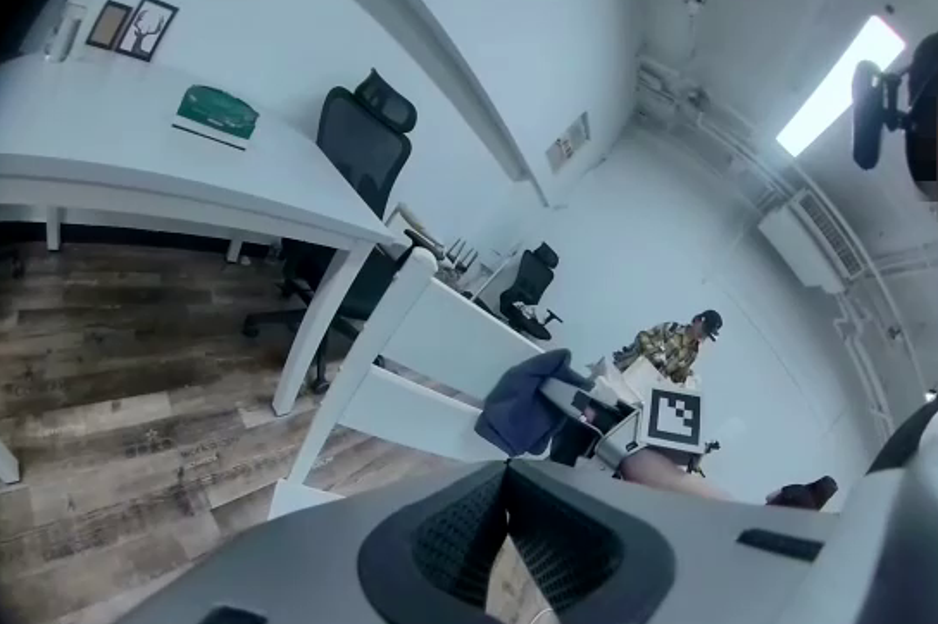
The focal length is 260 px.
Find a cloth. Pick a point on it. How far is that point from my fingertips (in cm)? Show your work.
Where the fingertips would meet: pixel (523, 458), depth: about 11.0 cm
Cloth: pixel (518, 421), depth: about 32.6 cm
Forward = object depth - fingertip depth = 32.6 - 11.0 = 21.6 cm
Right of the fingertips: about 0.8 cm
Down from the fingertips: about 5.2 cm
Straight-line distance = sqrt(forward^2 + right^2 + down^2) = sqrt(21.6^2 + 0.8^2 + 5.2^2) = 22.2 cm
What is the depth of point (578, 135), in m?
2.022
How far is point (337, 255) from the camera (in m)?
0.525
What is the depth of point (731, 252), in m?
2.136
